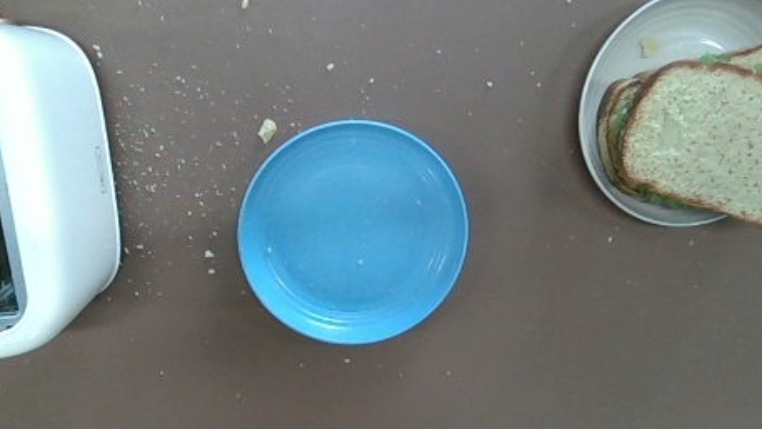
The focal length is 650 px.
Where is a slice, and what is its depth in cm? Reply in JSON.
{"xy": [719, 136], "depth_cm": 49.2}
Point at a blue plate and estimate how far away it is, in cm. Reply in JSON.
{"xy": [352, 231], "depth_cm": 57.5}
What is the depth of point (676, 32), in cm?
53.8
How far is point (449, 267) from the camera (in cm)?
57.0
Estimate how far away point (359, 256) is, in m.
0.580
